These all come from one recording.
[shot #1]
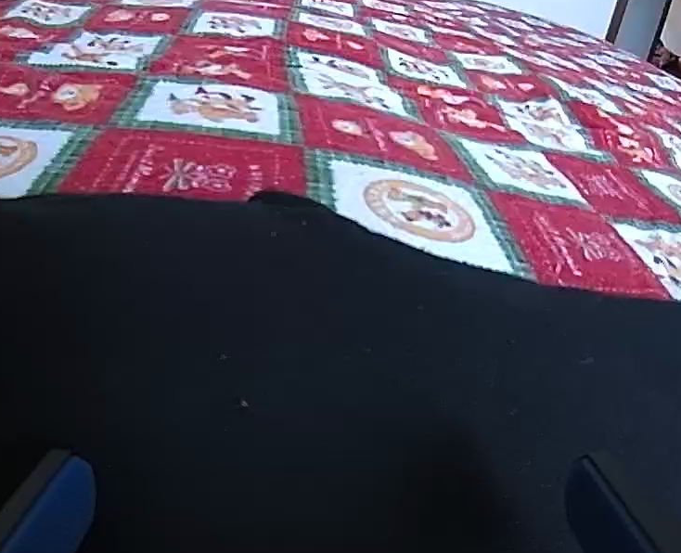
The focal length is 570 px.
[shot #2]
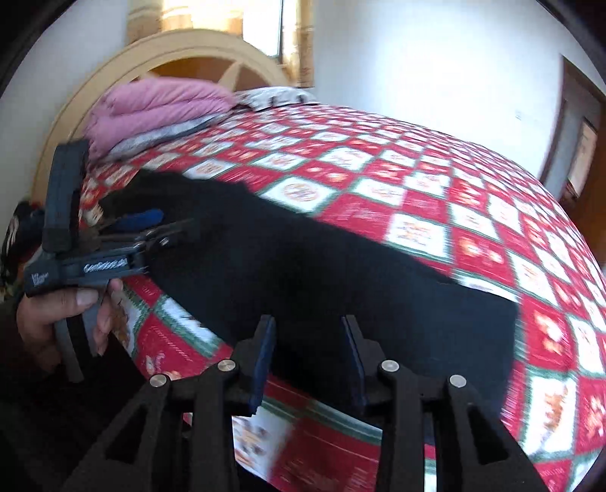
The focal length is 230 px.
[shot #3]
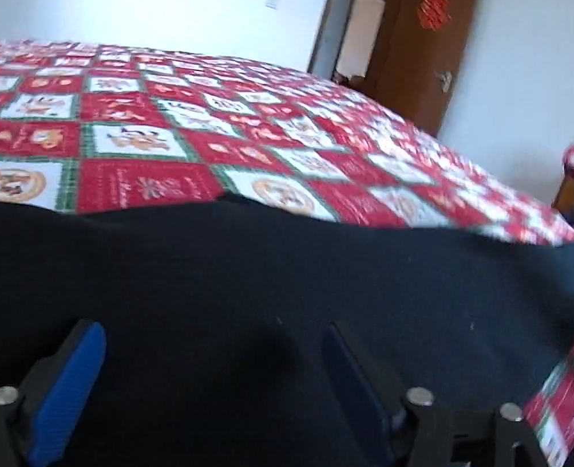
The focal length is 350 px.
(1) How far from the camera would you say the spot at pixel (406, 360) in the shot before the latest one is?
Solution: 15.0cm
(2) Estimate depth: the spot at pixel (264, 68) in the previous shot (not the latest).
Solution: 118.1cm
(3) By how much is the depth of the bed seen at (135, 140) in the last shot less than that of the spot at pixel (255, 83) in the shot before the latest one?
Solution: 93.5cm
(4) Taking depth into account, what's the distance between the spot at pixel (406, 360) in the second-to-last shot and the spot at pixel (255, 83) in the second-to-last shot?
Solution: 170.3cm
